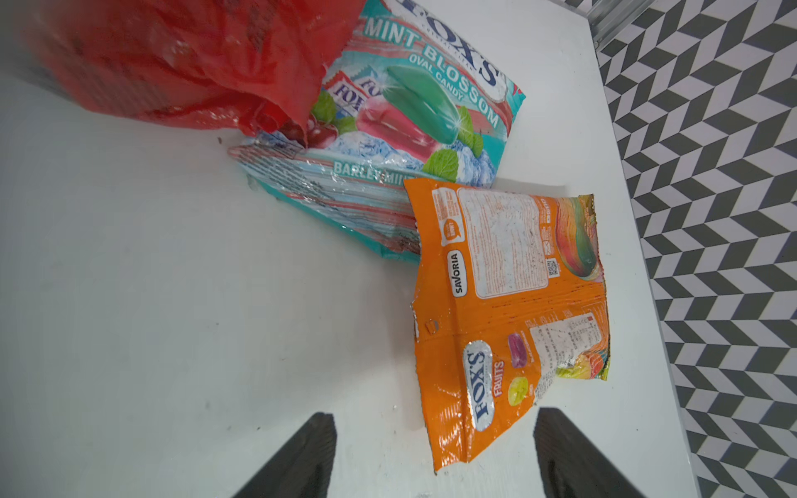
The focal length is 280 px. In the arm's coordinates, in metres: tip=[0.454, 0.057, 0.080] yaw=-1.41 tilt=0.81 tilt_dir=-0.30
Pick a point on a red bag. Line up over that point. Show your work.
Red bag: pixel (203, 64)
Where the gripper would land: (368, 387)
Error right in the picture ≈ -0.079 m
Error up in the picture ≈ 0.110 m
Picture right, in the arm's axes = (cos(yaw), sin(yaw)) = (cos(-1.41), sin(-1.41)) = (0.160, -0.987)
Picture up, in the arm's axes = (-sin(yaw), cos(yaw)) = (0.987, 0.160)
Move = error right · picture right + error up · picture up = -0.079 · (0.160, -0.987) + 0.110 · (0.987, 0.160) = (0.096, 0.096) m
Goal = tip + move = (0.454, 0.057) + (0.096, 0.096) = (0.550, 0.153) m
Distance to move = √(0.096² + 0.096²) = 0.136 m
Lined up before the move (within 0.02 m)? 0.136 ≥ 0.02, so no
